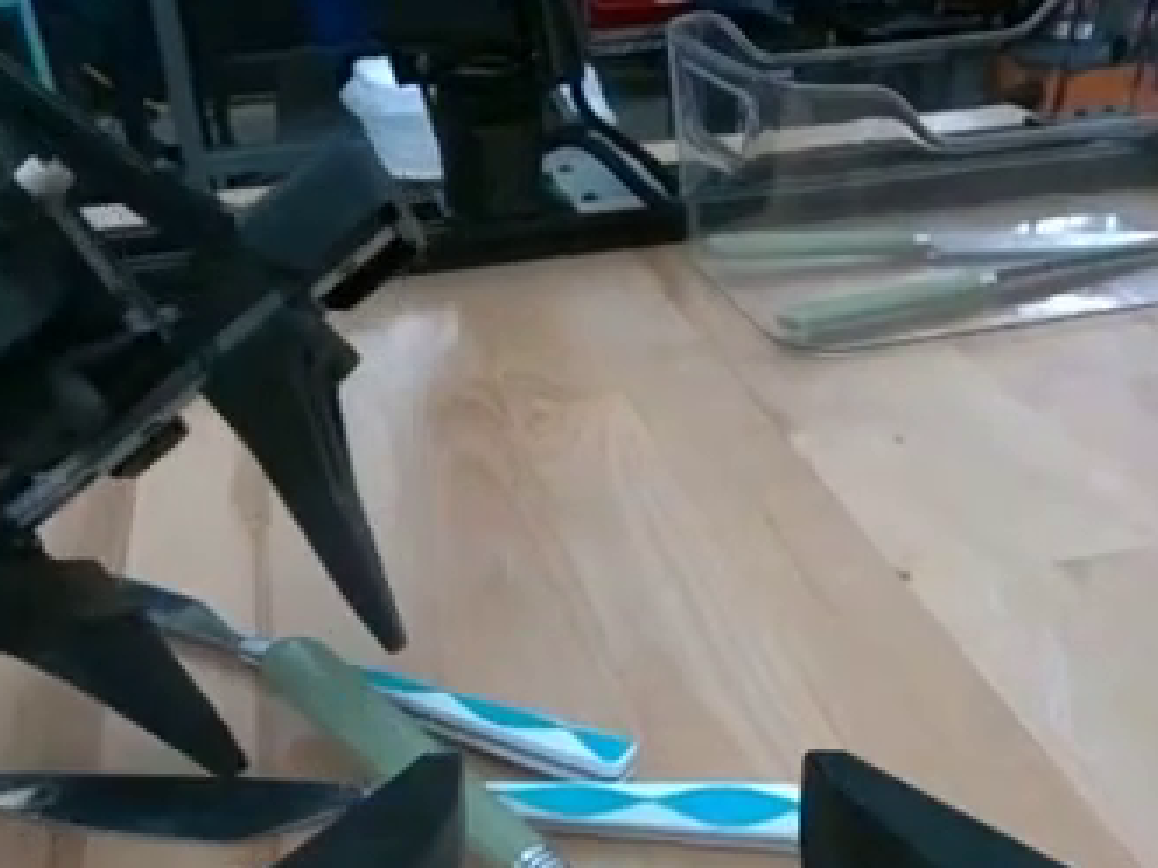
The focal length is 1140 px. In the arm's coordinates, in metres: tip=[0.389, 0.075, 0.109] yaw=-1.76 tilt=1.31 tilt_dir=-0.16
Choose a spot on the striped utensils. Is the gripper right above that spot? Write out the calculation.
Striped utensils: at (554, 736)
Going straight down, the gripper lands: below the picture
Offset right in the picture ≈ -0.014 m
Offset up in the picture ≈ 0.132 m
Picture right, in the arm's axes = (cos(yaw), sin(yaw)) = (cos(-1.76), sin(-1.76)) = (-0.188, -0.982)
Picture up, in the arm's axes = (-sin(yaw), cos(yaw)) = (0.982, -0.188)
Move = offset right × picture right + offset up × picture up = -0.014 × (-0.188, -0.982) + 0.132 × (0.982, -0.188) = (0.132, -0.011) m
Target = tip + move = (0.389, 0.075) + (0.132, -0.011) = (0.521, 0.064) m
Distance to move = √(0.132² + (-0.011)²) = 0.132 m
Lined up (within 0.02 m)? 0.132 ≥ 0.02, so no
